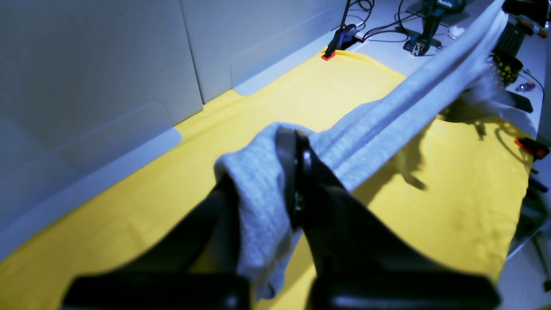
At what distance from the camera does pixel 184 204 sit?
19.27 inches

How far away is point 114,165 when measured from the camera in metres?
0.517

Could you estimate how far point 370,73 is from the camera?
756mm

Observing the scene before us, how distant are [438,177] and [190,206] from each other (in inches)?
22.97

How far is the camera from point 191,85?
0.550 m

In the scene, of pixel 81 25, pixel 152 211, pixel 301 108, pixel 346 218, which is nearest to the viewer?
pixel 346 218

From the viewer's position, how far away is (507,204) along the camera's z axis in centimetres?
54.1

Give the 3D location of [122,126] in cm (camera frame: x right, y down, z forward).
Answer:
(-32.7, -6.5, 48.5)

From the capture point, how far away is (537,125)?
67.2 centimetres

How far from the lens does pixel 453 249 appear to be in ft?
1.566

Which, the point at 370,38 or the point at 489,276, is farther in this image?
the point at 370,38

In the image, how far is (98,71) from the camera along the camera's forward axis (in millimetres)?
393

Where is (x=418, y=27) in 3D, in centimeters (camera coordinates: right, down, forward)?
(55.4, -52.2, 93.0)

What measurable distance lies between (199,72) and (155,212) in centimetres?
32.6

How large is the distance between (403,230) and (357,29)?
0.785 m

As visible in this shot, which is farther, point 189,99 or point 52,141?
point 189,99

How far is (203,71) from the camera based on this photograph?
557 mm

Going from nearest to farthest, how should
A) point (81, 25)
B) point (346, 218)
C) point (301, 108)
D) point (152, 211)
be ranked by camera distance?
1. point (346, 218)
2. point (81, 25)
3. point (152, 211)
4. point (301, 108)

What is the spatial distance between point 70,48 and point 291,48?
571 mm

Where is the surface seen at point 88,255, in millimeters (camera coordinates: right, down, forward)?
(-356, 184, 431)

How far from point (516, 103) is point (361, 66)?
0.489m

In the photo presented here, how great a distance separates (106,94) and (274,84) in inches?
16.68

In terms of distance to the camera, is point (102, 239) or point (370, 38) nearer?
point (102, 239)
